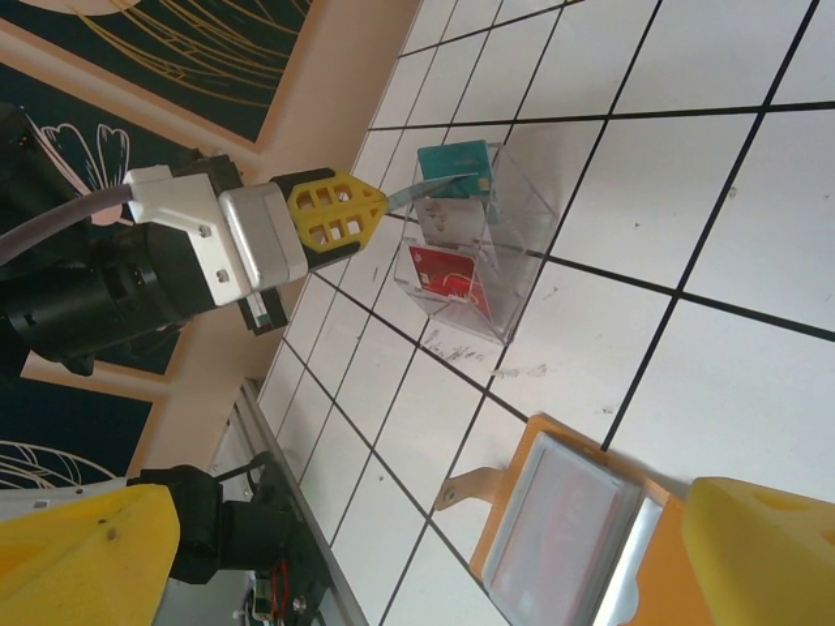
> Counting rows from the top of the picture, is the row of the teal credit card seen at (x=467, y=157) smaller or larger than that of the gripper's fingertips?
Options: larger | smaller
smaller
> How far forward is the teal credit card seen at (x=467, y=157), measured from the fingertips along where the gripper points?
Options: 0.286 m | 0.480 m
0.286 m
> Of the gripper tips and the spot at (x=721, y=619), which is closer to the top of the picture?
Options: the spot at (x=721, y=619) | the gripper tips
the gripper tips
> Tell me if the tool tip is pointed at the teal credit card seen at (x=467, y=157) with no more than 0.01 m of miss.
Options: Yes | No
No
